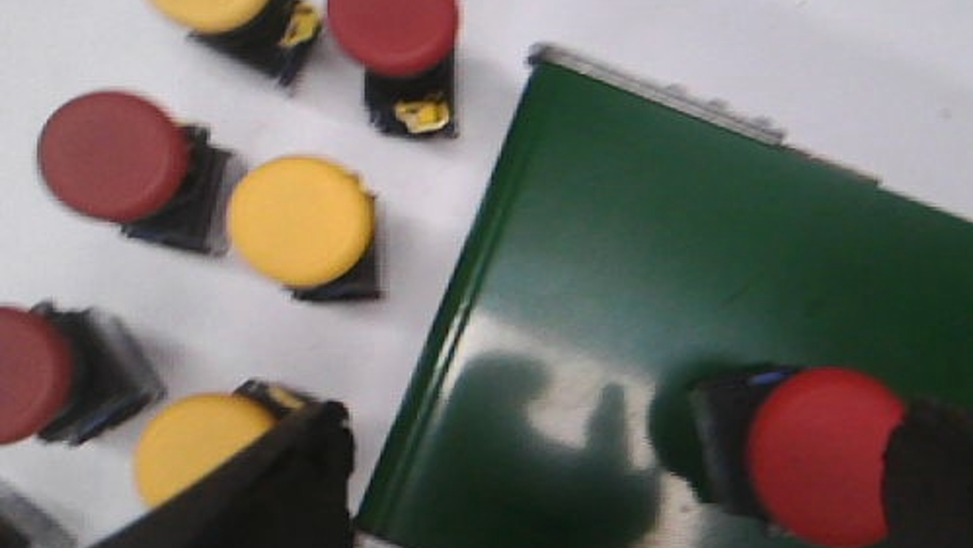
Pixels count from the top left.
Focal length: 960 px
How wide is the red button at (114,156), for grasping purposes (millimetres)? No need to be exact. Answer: 38 mm
